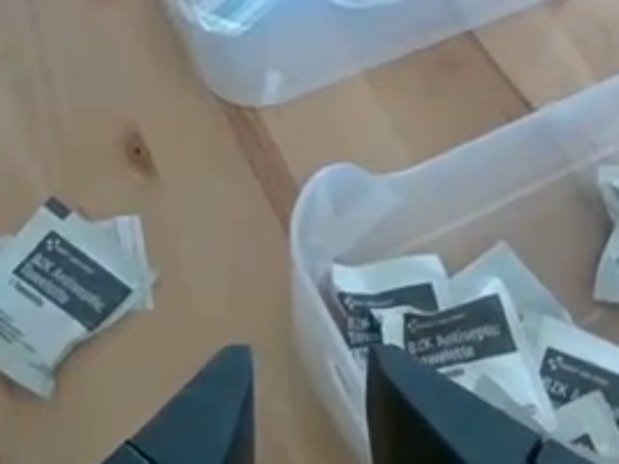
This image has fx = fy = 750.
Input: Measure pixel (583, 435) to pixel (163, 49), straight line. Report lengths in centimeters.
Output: The segment joining pixel (583, 435) and pixel (163, 49) has a length of 20.1 cm.
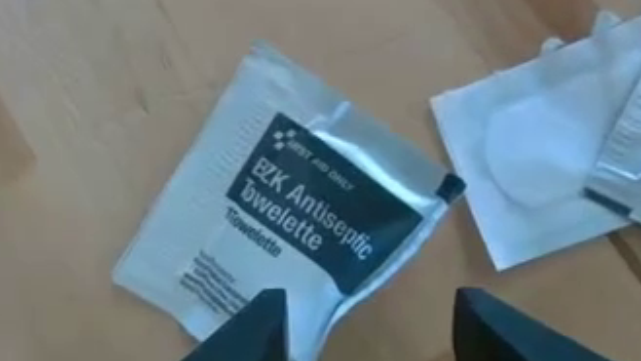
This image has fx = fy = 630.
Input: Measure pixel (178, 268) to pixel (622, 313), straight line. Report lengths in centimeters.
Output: The segment joining pixel (178, 268) and pixel (622, 313) has a length of 8.5 cm.
